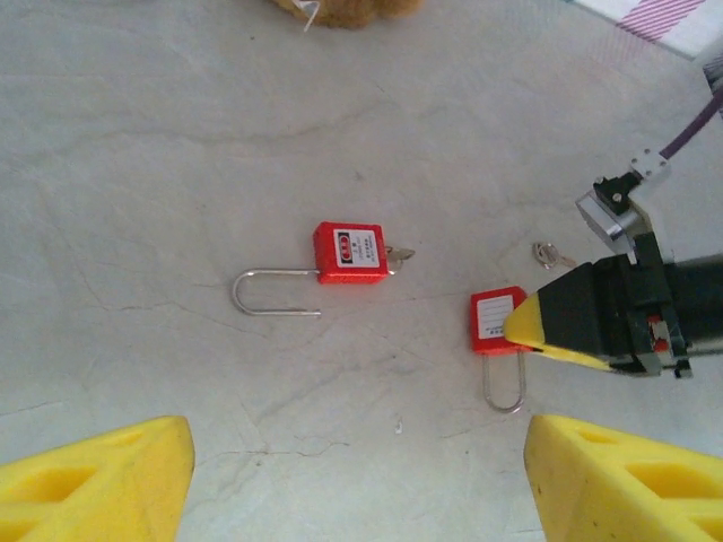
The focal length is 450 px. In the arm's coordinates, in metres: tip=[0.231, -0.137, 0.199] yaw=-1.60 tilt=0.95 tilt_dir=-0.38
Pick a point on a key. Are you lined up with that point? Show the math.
Key: at (550, 254)
Where the gripper would land if lowered vertically: (215, 458)
Error right in the image ≈ 0.276 m
Error up in the image ≈ 0.173 m
Image right, in the arm's axes = (cos(yaw), sin(yaw)) = (cos(-1.60), sin(-1.60)) = (-0.029, -1.000)
Image up, in the arm's axes = (-sin(yaw), cos(yaw)) = (1.000, -0.029)
Move = error right × image right + error up × image up = 0.276 × (-0.029, -1.000) + 0.173 × (1.000, -0.029) = (0.165, -0.281) m
New position = tip + move = (0.231, -0.137) + (0.165, -0.281) = (0.396, -0.418) m
Length of the move = √(0.165² + (-0.281)²) = 0.326 m
Lined up (within 0.02 m)? 0.326 ≥ 0.02, so no
